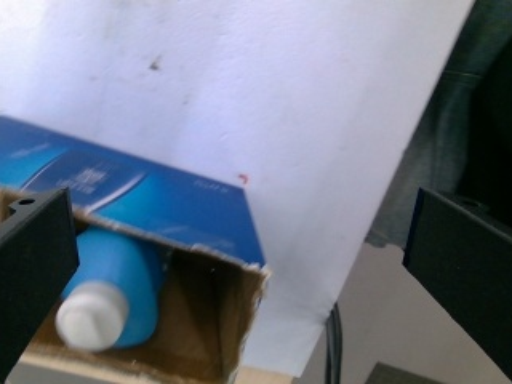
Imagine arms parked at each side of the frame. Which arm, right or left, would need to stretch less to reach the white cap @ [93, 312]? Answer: left
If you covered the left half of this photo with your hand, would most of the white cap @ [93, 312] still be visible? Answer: no
